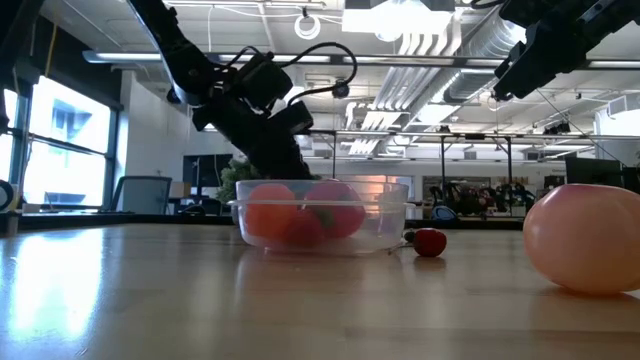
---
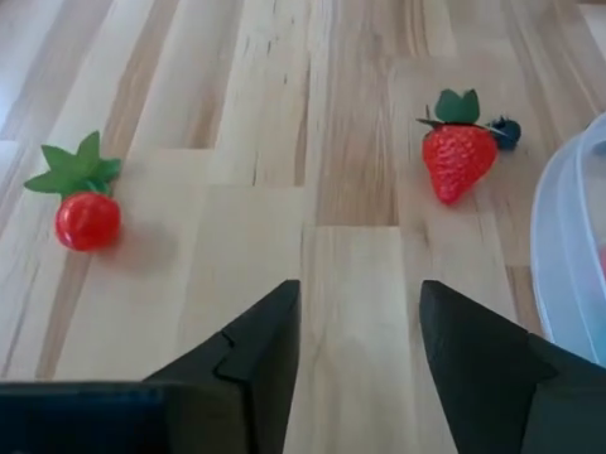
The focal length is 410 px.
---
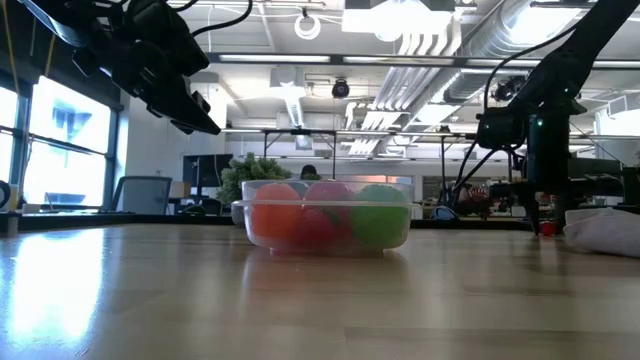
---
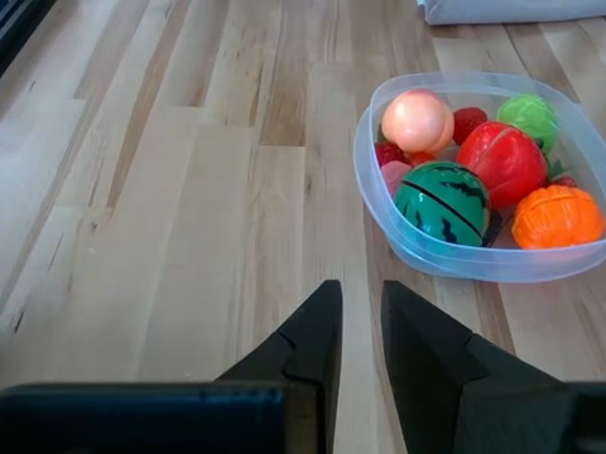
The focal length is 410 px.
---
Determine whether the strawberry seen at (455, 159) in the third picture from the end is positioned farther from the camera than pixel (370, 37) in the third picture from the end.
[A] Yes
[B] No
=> B
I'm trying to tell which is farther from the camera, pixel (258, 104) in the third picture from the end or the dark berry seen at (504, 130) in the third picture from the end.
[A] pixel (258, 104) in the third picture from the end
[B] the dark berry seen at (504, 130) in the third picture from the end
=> A
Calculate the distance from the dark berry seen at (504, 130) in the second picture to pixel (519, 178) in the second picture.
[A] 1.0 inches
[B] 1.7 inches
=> A
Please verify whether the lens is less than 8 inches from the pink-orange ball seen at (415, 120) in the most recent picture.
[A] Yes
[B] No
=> B
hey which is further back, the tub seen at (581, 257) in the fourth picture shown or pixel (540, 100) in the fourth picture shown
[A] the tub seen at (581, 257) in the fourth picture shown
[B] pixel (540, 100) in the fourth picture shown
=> B
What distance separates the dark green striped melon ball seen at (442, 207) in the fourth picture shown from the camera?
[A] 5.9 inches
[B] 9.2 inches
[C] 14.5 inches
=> B
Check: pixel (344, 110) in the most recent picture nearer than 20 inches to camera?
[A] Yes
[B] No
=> A
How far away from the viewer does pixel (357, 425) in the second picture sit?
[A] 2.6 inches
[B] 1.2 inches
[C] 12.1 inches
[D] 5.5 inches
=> D
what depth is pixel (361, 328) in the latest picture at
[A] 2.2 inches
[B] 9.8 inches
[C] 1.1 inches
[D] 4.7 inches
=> B
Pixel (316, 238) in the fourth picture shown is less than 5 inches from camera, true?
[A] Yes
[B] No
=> B
